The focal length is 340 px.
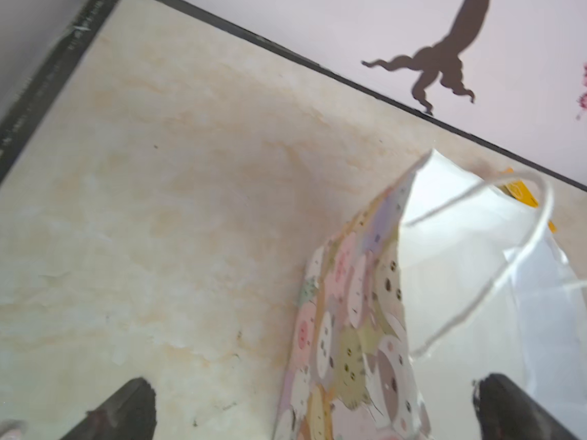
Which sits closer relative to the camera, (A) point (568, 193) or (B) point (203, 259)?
(B) point (203, 259)

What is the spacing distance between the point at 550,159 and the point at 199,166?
2.677ft

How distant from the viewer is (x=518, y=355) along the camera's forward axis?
0.28m

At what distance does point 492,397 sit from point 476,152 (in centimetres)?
71.3

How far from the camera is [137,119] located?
474 mm

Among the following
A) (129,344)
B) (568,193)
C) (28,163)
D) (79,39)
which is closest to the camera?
(129,344)

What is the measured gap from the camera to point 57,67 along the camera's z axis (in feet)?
1.57

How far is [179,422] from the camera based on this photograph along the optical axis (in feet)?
1.21

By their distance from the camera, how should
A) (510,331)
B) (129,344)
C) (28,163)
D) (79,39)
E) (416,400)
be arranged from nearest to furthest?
1. (416,400)
2. (510,331)
3. (129,344)
4. (28,163)
5. (79,39)

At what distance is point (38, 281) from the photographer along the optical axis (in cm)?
37.3

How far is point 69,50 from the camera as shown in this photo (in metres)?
0.49

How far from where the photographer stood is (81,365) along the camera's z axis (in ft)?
1.18

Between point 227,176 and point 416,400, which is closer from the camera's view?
point 416,400

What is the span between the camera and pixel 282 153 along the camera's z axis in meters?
0.53

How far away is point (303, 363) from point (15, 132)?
0.42 meters

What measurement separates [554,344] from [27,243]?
504 millimetres

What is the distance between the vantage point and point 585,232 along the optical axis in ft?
2.35

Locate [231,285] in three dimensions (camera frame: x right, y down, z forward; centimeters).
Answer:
(-7.4, 7.4, 43.4)

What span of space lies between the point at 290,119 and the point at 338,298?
0.35 metres

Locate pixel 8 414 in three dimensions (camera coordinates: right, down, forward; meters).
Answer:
(-0.253, 0.161, 0.331)

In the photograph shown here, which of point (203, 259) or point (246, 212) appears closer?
point (203, 259)

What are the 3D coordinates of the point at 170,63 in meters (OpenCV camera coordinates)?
(-0.185, -0.223, 0.524)

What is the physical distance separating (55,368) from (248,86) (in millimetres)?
425
